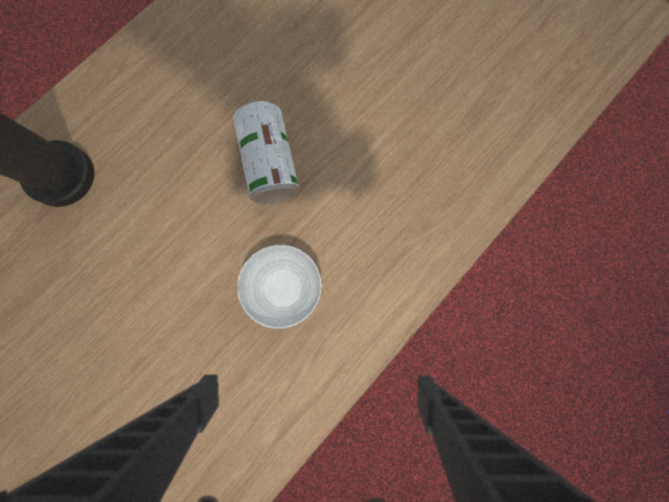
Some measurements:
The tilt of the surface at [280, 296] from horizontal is 0 degrees.
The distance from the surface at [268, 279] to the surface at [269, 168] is 147 mm.
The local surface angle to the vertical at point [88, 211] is 90 degrees.
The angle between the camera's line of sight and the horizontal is 80 degrees.
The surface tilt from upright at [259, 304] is 42 degrees.
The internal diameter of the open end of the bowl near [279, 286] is 101 mm.
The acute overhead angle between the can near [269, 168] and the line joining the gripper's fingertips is 76 degrees.
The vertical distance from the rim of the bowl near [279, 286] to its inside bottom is 41 mm.
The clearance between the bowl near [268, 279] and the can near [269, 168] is 66 mm.
